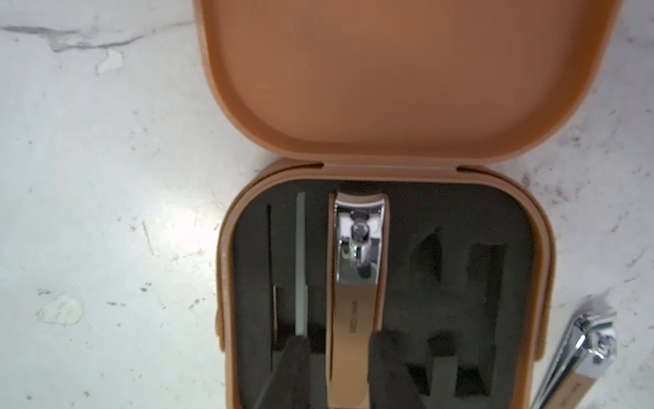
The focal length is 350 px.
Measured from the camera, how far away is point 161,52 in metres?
0.117

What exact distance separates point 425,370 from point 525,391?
0.035 m

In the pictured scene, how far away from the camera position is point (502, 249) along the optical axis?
0.117 metres

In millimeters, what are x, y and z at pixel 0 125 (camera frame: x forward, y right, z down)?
(126, -117, -27)

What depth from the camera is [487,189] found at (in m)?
0.111

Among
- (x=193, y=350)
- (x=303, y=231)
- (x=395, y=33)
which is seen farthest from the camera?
(x=193, y=350)

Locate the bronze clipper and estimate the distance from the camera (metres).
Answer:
[358,282], 0.116 metres

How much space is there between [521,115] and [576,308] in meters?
0.085

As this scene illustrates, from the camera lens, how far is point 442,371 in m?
0.133

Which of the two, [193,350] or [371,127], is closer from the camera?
[371,127]

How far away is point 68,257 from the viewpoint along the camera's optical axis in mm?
140

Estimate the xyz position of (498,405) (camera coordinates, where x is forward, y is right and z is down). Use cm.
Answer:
(13.6, 6.3, 6.7)

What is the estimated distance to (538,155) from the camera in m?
0.124

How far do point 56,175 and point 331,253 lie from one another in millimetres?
105

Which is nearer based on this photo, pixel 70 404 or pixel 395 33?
pixel 395 33

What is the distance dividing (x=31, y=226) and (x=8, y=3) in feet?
0.244

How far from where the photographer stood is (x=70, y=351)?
0.152 meters

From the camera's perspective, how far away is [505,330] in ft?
0.416

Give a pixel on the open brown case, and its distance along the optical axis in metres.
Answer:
(409, 12), 0.090 metres
